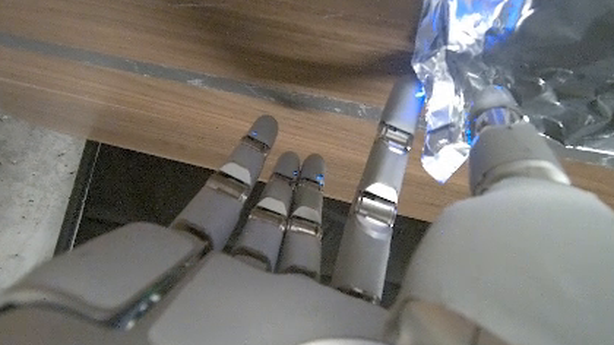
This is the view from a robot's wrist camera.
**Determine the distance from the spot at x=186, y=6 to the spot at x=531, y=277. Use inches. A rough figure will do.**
They're about 7 inches apart.

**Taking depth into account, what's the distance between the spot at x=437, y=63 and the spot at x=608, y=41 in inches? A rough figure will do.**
It's about 2 inches.

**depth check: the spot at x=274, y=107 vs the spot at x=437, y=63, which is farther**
The spot at x=274, y=107 is deeper.

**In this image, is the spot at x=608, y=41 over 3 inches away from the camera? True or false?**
true

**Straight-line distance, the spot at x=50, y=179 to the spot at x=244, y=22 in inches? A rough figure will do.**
roughly 22 inches

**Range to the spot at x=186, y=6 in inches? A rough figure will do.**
It's about 6 inches away.

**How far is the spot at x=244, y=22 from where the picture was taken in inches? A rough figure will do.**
About 6 inches.

